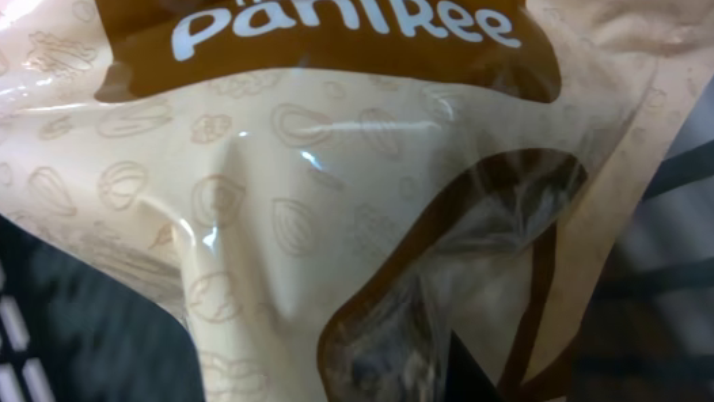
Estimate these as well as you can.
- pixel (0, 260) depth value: 24 cm.
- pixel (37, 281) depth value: 26 cm.
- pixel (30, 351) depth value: 23 cm.
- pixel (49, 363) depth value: 24 cm.
